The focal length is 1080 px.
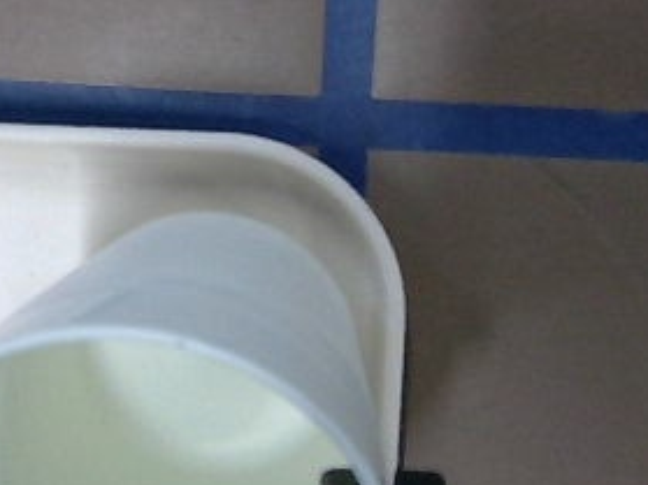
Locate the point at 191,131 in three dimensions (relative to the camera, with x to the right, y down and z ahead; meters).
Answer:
(-0.027, -0.022, 0.214)

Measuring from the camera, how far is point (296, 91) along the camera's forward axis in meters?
0.21

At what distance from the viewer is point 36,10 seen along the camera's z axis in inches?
8.21

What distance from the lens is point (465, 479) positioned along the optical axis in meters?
0.23

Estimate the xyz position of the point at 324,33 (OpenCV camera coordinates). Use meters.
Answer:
(0.000, -0.041, 0.208)

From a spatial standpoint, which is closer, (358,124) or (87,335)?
(87,335)

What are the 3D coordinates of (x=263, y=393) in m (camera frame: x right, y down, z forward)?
(-0.012, 0.030, 0.220)

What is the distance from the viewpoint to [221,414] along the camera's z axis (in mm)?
222

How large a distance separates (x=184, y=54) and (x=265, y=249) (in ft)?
0.14

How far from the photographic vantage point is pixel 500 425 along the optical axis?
22.7 centimetres

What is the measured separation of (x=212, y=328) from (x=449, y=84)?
8.4 centimetres

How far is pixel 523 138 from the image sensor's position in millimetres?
211

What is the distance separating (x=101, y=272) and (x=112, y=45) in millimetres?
54

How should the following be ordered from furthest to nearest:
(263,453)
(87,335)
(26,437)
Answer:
(263,453) > (26,437) > (87,335)

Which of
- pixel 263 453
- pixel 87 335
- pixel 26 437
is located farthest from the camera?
pixel 263 453

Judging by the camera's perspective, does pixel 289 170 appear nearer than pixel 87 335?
No

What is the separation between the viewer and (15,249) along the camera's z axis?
0.22m

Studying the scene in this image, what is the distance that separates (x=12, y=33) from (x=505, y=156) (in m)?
0.10

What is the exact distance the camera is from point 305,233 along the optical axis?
0.21m

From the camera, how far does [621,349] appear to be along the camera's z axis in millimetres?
222

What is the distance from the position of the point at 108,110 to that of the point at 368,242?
58 millimetres

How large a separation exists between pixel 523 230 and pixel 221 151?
2.45 inches

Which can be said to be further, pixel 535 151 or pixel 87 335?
pixel 535 151
